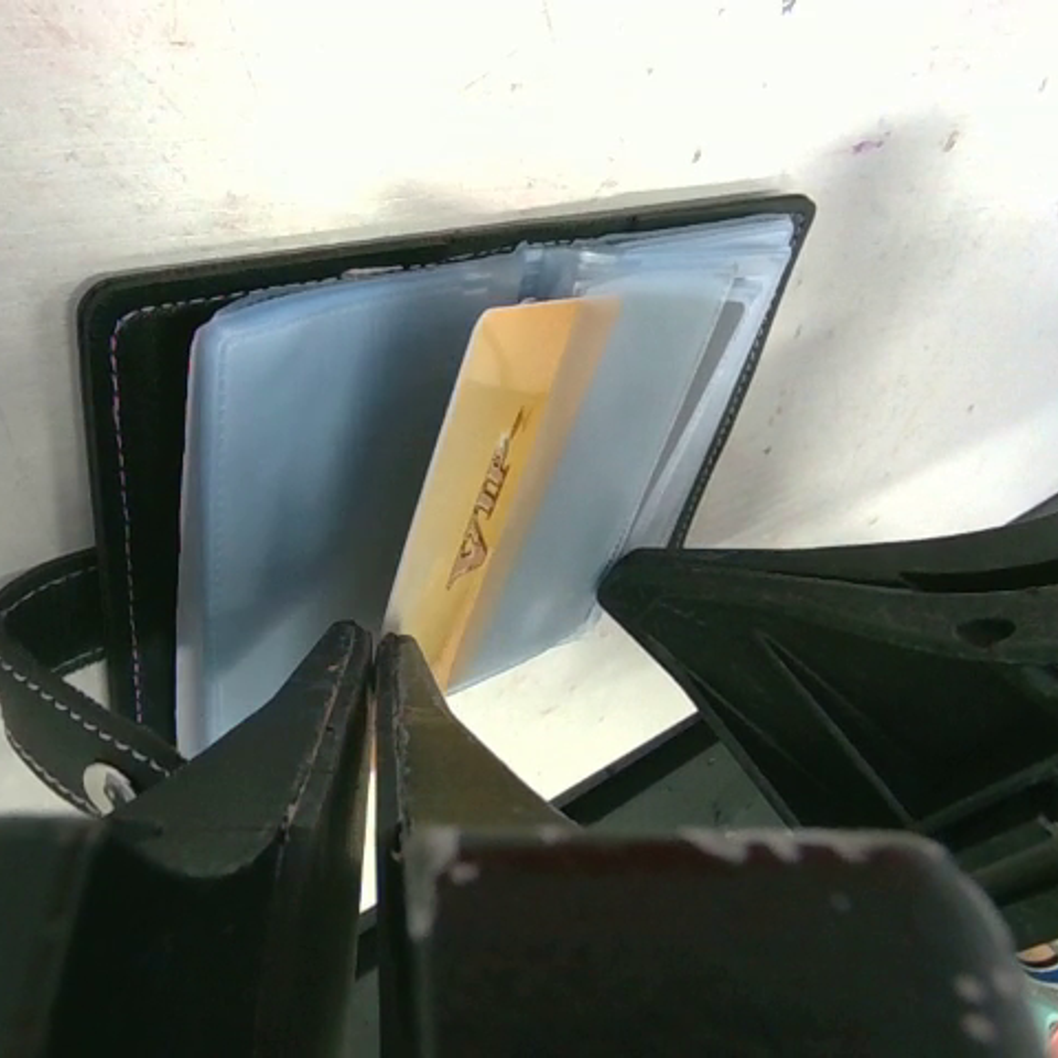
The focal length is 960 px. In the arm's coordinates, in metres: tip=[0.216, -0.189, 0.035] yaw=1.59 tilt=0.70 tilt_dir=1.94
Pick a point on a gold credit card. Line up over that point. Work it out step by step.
Gold credit card: pixel (538, 342)
Spot straight below the gripper: (311, 589)
Error right in the picture: about 0.039 m
Error up in the picture: about 0.037 m
Picture right, in the arm's axes = (cos(yaw), sin(yaw)) = (cos(1.59), sin(1.59)) = (-0.019, 1.000)
Picture up, in the arm's axes = (-sin(yaw), cos(yaw)) = (-1.000, -0.019)
Move = error right * picture right + error up * picture up = 0.039 * (-0.019, 1.000) + 0.037 * (-1.000, -0.019) = (-0.038, 0.038) m
New position = tip + move = (0.216, -0.189) + (-0.038, 0.038) = (0.178, -0.151) m
Distance to move = sqrt((-0.038)^2 + 0.038^2) = 0.054 m
Lined up before moving (within 0.02 m)? 0.054 >= 0.02, so no
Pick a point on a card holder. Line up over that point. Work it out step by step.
Card holder: pixel (142, 314)
Spot straight below the gripper: (311, 589)
Error right in the picture: about -0.019 m
Error up in the picture: about 0.053 m
Picture right, in the arm's axes = (cos(yaw), sin(yaw)) = (cos(1.59), sin(1.59)) = (-0.019, 1.000)
Picture up, in the arm's axes = (-sin(yaw), cos(yaw)) = (-1.000, -0.019)
Move = error right * picture right + error up * picture up = -0.019 * (-0.019, 1.000) + 0.053 * (-1.000, -0.019) = (-0.053, -0.020) m
New position = tip + move = (0.216, -0.189) + (-0.053, -0.020) = (0.163, -0.209) m
Distance to move = sqrt((-0.053)^2 + (-0.020)^2) = 0.057 m
Lined up before moving (within 0.02 m)? 0.057 >= 0.02, so no
